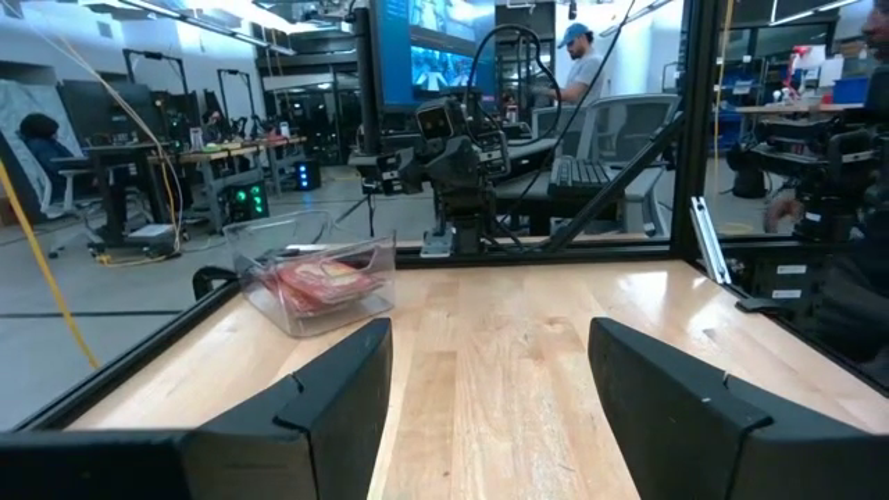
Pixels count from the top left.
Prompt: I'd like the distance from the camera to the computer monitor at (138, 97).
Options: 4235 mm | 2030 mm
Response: 4235 mm

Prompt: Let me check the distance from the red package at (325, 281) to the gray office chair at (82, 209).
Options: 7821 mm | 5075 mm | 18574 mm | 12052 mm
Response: 5075 mm

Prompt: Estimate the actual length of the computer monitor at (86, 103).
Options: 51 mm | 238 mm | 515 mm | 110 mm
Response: 515 mm

